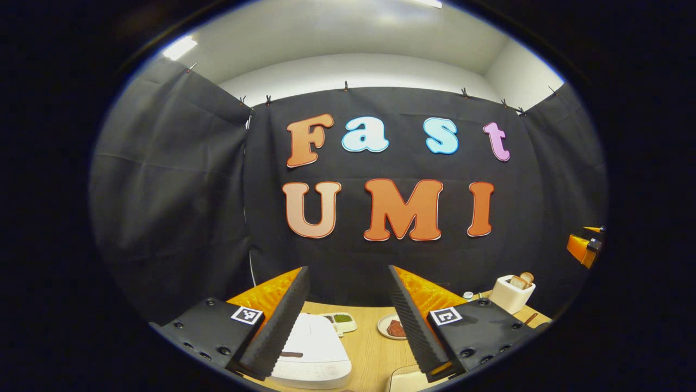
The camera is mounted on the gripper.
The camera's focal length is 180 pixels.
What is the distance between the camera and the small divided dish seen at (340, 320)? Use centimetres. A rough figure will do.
55
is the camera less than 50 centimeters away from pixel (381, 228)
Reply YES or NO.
NO
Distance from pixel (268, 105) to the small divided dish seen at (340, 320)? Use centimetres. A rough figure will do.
156
